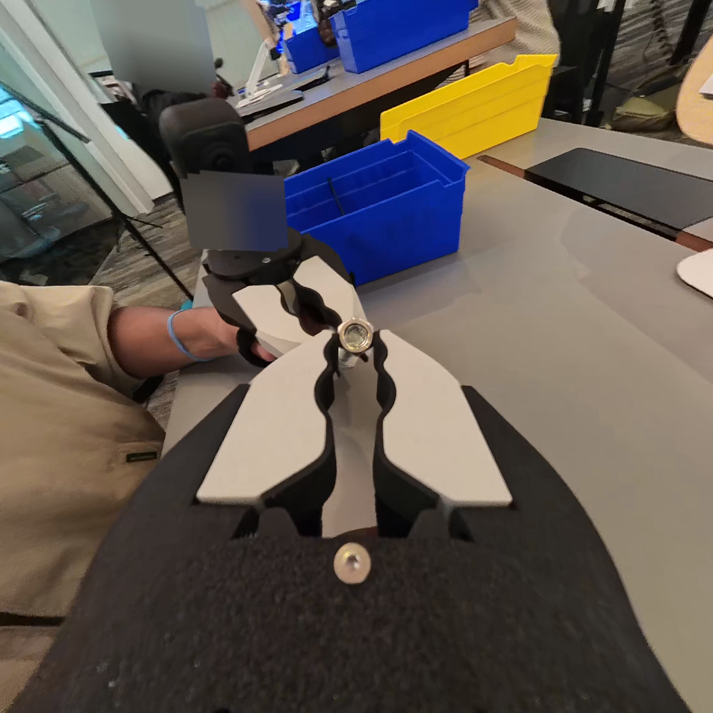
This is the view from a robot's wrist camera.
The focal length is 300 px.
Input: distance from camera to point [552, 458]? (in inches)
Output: 8.4 in.
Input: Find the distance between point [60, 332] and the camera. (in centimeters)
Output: That's 34.5 cm.
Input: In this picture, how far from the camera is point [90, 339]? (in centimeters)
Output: About 36.1 cm.
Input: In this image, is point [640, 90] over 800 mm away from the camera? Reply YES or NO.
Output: YES.
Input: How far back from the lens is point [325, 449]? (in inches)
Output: That's 2.9 in.
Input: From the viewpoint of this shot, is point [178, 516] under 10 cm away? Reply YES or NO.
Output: YES.
